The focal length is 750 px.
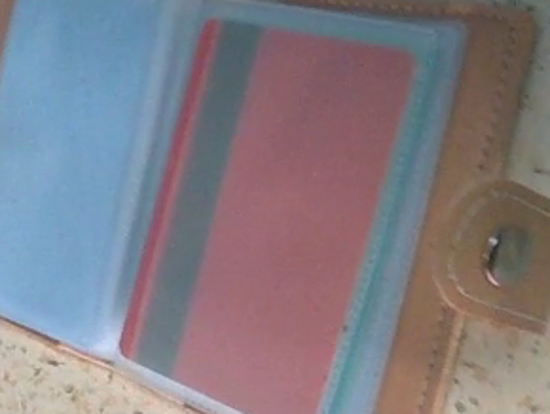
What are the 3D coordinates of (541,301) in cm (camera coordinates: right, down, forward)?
(4.9, 1.7, 14.1)

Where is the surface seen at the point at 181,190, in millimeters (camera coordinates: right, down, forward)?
(-23, -4, 180)

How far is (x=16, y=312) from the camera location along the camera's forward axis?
0.20 meters

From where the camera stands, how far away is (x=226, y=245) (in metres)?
0.17

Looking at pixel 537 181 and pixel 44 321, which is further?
pixel 44 321

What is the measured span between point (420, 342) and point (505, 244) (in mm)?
39

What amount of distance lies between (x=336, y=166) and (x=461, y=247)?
0.167ft

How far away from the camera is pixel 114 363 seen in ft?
0.62

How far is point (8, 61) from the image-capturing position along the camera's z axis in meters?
0.21

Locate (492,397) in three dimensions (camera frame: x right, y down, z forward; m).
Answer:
(0.043, 0.038, 0.153)

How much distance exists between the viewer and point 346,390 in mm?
159

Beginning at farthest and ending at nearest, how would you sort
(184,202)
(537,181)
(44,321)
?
(44,321), (184,202), (537,181)

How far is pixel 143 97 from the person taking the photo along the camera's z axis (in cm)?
18.8

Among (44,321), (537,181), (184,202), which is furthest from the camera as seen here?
(44,321)

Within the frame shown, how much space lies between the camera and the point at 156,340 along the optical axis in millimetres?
179

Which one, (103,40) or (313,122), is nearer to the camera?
(313,122)

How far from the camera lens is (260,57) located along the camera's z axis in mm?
172

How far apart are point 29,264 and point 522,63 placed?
137mm

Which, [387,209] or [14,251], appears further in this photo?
[14,251]

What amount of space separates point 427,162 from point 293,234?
0.03 meters

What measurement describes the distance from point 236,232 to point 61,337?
0.06m

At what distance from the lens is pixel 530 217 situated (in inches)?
4.96

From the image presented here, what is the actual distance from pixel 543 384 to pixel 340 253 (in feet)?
0.15
